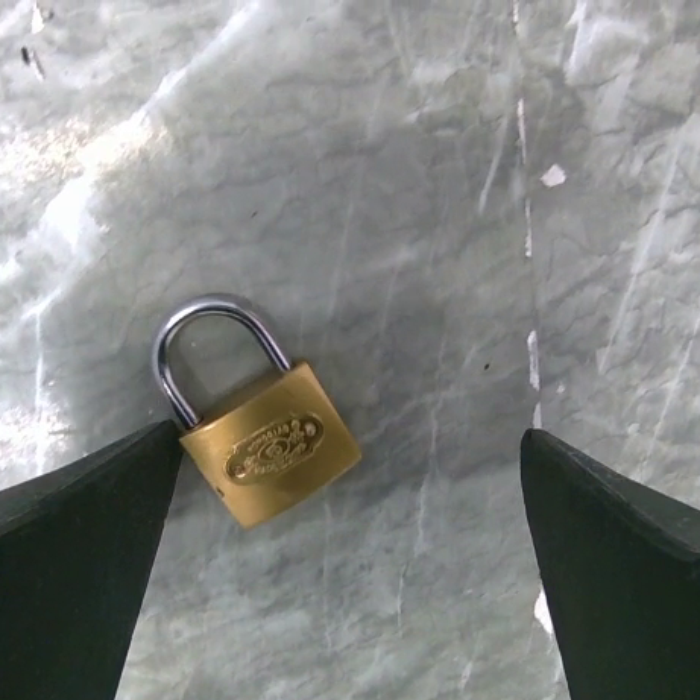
What's the sideways correction so the jaws line up with the brass padlock?

0.6 inches to the left

Are you pointing at the silver shackle closely enough that the miss is under 2 inches? Reply YES or NO.

YES

